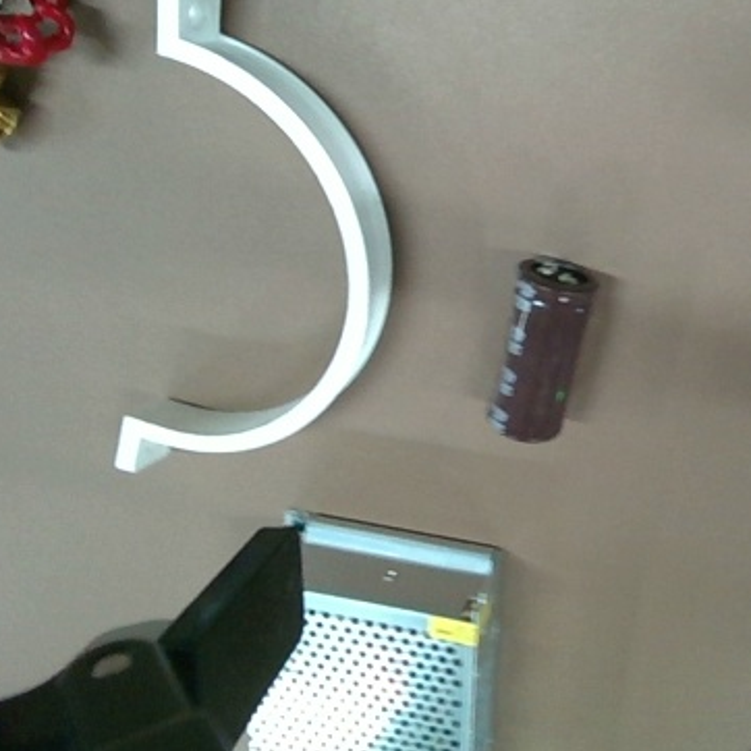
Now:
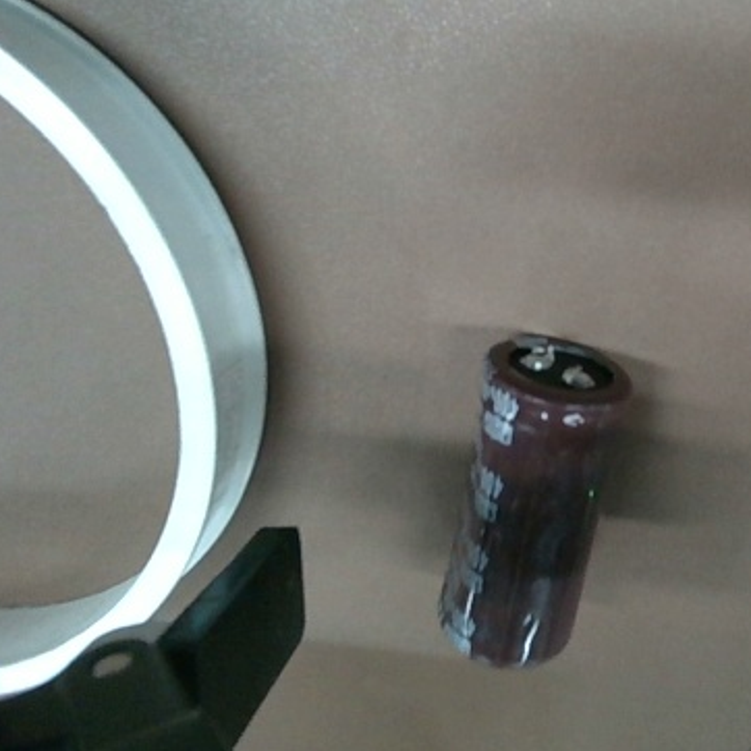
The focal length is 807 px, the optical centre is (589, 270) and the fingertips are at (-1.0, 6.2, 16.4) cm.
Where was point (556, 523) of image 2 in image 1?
[554, 360]
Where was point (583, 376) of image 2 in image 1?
[571, 278]
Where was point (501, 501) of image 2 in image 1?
[523, 344]
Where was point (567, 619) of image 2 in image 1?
[559, 417]
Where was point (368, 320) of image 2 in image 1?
[451, 243]
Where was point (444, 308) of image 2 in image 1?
[495, 238]
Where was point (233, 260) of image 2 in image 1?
[378, 206]
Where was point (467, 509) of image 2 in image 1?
[504, 349]
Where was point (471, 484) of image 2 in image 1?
[508, 336]
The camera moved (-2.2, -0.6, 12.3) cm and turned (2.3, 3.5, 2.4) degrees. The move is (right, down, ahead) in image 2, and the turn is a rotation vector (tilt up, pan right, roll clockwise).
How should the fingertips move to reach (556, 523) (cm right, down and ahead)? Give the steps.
In image 1: (554, 360)
Lens distortion: small
With the camera's turn undone = (554, 360) rotated by (-2.3, -3.5, -2.4) degrees = (509, 396)
Parallax in y = 396 - 523 = -127 px
Pixels from centre = 396 - 270 = 126 px
Depth = (focal length * move down - pixels from centre * move ahead) / parallax = (807 * (-0.6) - 126 * 12.3) / (-127) = (-484.2 - 1549.8) / (-127) = -2034 / (-127) = 16.0 cm
Right of the camera = (x - centre x) * depth / focal length = (556 - 589) * 16.0 / 807 = -0.7 cm
Down from the camera = (y - centre y) * depth / focal length = (523 - 270) * 16.0 / 807 = 5.0 cm
From the fingertips = (right, down, depth) - fingertips = (-0.7, 5.0, 16.0) - (-1.0, 6.2, 16.4) = (0.3, -1.2, -0.4) cm
If I closed now, would that point be between the fingertips? maybe
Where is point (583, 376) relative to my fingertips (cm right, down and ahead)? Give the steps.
In image 1: (571, 278)
Lens distortion: small
With the camera's turn undone = (571, 278) rotated by (-2.3, -3.5, -2.4) degrees = (523, 312)
Parallax in y = 312 - 376 = -64 px
Pixels from centre = 312 - 270 = 42 px
Depth = (focal length * move down - pixels from centre * move ahead) / parallax = (807 * (-0.6) - 42 * 12.3) / (-64) = (-484.2 - 516.6) / (-64) = -1000.8 / (-64) = 15.6 cm
Right of the camera = (x - centre x) * depth / focal length = (583 - 589) * 15.6 / 807 = -0.1 cm
Down from the camera = (y - centre y) * depth / focal length = (376 - 270) * 15.6 / 807 = 2.0 cm
From the fingertips = (right, down, depth) - fingertips = (-0.1, 2.0, 15.6) - (-1.0, 6.2, 16.4) = (0.9, -4.2, -0.8) cm
If I closed now, would that point be between the fingertips? no
